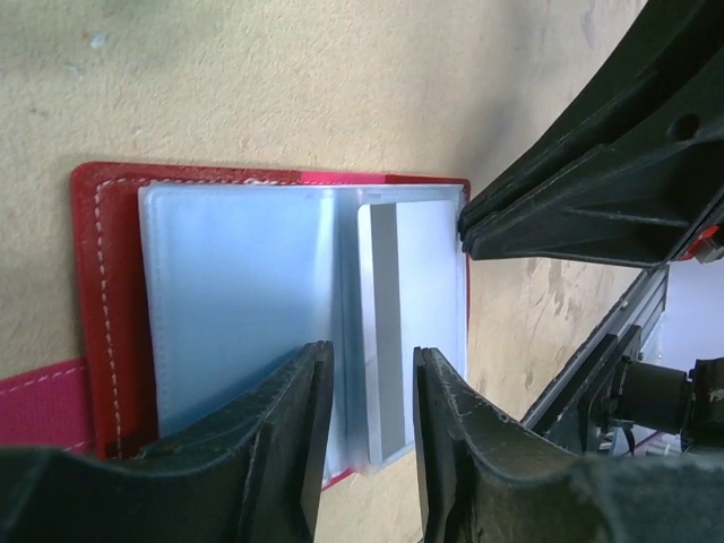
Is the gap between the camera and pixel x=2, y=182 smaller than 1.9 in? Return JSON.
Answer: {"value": false}
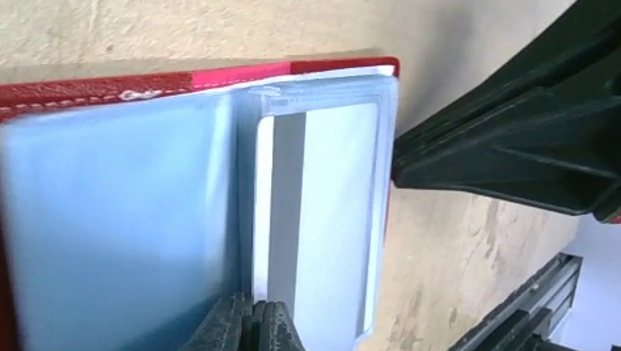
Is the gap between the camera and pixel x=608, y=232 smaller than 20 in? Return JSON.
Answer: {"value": false}
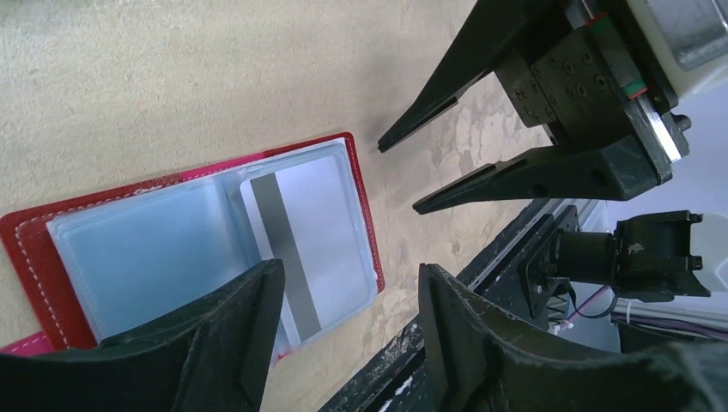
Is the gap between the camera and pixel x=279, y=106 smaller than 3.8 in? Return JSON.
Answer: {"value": false}
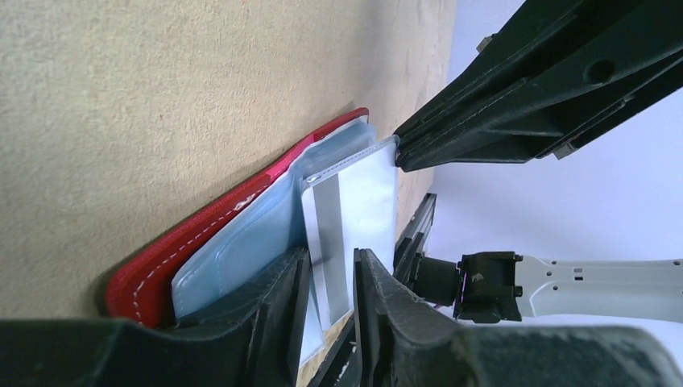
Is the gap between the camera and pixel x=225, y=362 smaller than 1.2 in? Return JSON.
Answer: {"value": false}
